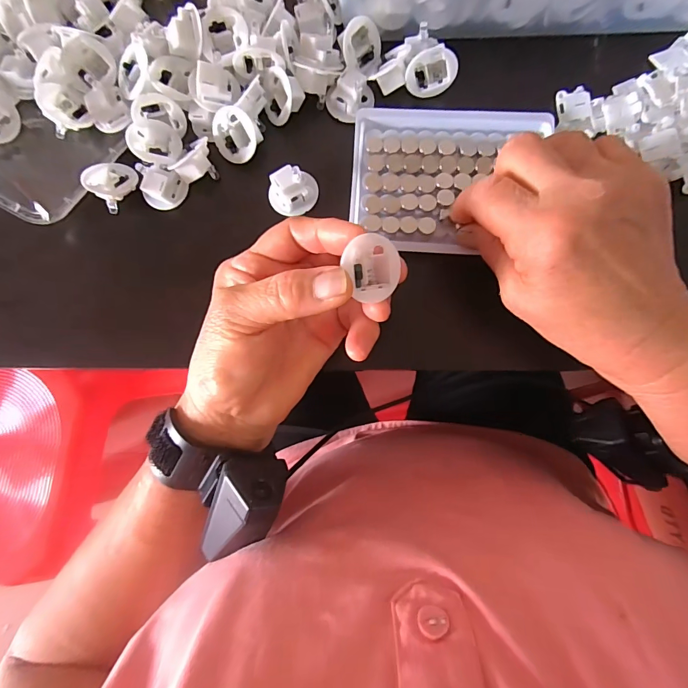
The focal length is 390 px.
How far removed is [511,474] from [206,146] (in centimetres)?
29.8

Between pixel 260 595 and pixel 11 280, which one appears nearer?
pixel 260 595

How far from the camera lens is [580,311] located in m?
0.180

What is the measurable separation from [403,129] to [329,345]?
15.9 cm

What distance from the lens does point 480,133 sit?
26.2 centimetres

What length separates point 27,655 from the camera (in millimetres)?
241

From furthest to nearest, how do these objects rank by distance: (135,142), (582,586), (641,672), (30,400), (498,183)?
(30,400) > (135,142) > (498,183) > (582,586) > (641,672)

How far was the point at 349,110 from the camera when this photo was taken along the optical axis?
269mm

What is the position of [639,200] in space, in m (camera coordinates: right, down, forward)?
(0.131, -0.064, 0.175)

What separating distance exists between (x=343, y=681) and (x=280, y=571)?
0.177 feet

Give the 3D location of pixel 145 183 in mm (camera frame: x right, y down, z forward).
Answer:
(-133, -107, 264)

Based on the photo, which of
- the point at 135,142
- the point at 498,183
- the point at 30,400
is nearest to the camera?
the point at 498,183

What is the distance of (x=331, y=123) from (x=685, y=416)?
0.885 feet

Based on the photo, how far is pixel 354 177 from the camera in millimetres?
262

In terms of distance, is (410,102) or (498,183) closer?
(498,183)

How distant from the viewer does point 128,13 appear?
0.887 feet

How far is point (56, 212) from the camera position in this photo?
26.7 centimetres

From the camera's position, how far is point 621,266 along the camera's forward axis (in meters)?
0.172

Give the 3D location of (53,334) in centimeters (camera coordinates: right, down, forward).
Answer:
(-20.3, -0.6, 27.5)

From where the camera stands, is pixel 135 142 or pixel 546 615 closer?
pixel 546 615

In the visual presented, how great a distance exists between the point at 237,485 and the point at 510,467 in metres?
0.187

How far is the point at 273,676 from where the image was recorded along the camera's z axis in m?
0.153

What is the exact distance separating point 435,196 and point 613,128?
0.128 m
